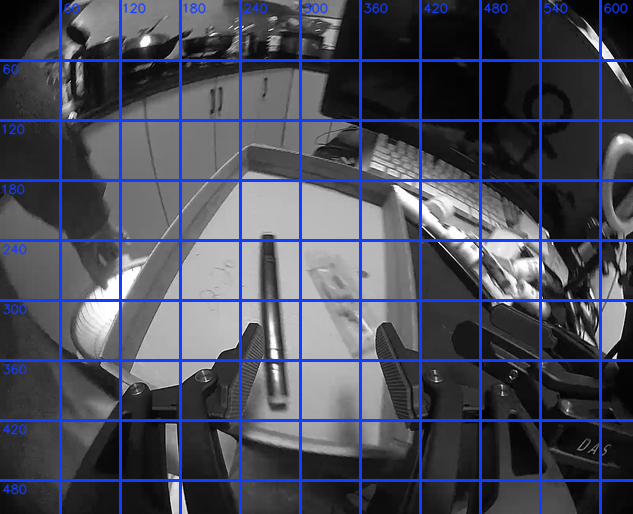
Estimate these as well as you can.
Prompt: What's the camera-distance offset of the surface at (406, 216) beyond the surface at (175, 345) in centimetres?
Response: 16.2 cm

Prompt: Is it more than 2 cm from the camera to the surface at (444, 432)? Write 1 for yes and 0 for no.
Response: 1

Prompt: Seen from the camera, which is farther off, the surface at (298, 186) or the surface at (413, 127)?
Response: the surface at (413, 127)

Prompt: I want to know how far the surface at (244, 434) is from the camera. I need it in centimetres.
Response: 9.8 cm

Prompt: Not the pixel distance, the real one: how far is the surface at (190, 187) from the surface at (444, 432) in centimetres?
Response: 123.5 cm

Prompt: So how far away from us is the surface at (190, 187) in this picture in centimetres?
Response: 101.3 cm

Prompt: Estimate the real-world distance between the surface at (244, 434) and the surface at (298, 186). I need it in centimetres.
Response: 28.0 cm

